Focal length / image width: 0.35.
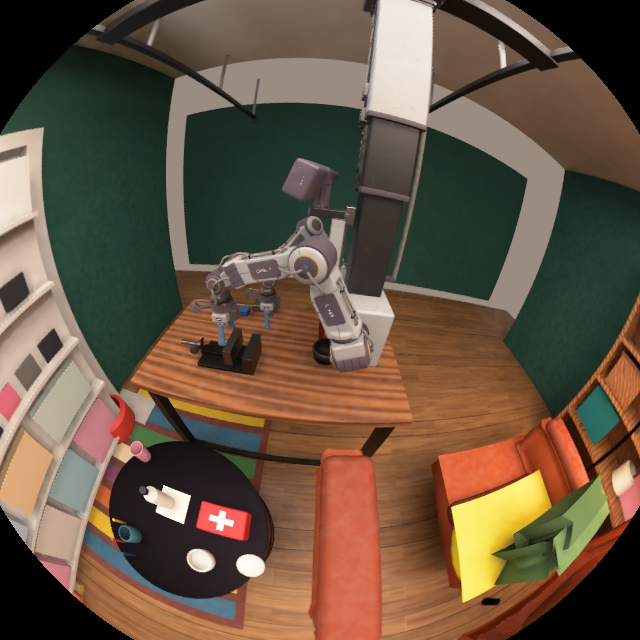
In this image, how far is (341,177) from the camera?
2923 mm

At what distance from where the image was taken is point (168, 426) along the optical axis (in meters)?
1.276

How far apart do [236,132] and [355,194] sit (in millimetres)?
2198

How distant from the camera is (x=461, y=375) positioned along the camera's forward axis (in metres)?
2.092

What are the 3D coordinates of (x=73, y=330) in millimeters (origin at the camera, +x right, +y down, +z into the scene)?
(-1712, 73, 859)

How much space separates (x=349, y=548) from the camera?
1.215 ft

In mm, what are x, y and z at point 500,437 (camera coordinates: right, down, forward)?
(1708, 1112, 1409)

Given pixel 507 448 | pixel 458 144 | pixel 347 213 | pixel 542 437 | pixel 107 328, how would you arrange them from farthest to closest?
1. pixel 458 144
2. pixel 107 328
3. pixel 507 448
4. pixel 542 437
5. pixel 347 213

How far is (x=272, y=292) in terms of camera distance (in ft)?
2.531

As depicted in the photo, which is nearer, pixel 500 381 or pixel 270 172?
pixel 500 381

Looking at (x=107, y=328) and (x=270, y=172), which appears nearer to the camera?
(x=107, y=328)

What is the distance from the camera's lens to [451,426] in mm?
1562

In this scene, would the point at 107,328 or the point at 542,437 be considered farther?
the point at 107,328

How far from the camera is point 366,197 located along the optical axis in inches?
19.71

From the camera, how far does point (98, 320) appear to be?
1158mm

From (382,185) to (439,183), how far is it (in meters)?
3.527

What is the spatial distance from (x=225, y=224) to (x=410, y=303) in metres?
3.358

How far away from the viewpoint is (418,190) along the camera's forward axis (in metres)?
2.939

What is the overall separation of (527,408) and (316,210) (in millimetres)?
2991

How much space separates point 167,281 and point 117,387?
1313 mm

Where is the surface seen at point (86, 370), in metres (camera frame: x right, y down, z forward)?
(-1.518, 0.328, 0.847)

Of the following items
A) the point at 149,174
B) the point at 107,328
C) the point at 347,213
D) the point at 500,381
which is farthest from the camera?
the point at 500,381

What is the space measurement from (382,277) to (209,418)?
1562 millimetres
